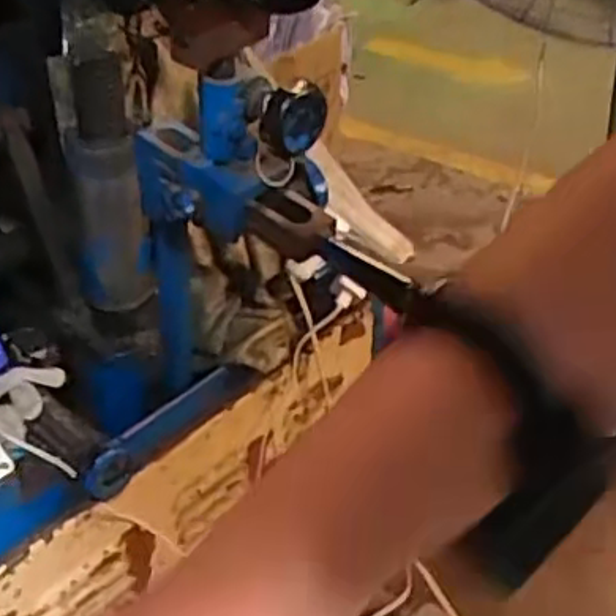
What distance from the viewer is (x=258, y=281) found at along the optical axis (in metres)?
1.009

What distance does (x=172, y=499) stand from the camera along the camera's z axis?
957mm

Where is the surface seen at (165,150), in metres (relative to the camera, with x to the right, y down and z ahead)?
(-0.119, -0.130, 0.738)

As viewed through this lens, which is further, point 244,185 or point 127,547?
point 127,547

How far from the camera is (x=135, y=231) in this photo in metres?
0.893

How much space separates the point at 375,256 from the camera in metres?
1.040

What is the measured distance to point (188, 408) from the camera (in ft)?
3.035

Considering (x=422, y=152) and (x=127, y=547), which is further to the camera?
(x=422, y=152)

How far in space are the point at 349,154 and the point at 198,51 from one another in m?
2.098

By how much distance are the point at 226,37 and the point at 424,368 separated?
0.386m

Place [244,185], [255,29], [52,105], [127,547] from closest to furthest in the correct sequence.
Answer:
[255,29]
[244,185]
[127,547]
[52,105]

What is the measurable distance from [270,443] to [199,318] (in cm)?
17.3

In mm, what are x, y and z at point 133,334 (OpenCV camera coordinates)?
(-183, 27, 944)

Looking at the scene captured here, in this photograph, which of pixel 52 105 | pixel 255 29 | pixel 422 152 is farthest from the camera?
pixel 422 152

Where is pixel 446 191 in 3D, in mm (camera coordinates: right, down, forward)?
(378, -319, 2494)

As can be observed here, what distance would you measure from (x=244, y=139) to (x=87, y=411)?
397 millimetres

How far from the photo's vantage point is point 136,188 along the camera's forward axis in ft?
2.726

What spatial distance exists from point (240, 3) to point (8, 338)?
0.501 meters

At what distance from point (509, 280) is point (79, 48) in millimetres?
534

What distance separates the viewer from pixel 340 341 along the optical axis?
42.85 inches

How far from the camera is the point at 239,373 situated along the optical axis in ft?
3.160

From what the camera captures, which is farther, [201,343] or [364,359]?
[364,359]

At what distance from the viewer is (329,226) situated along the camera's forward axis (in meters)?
0.671
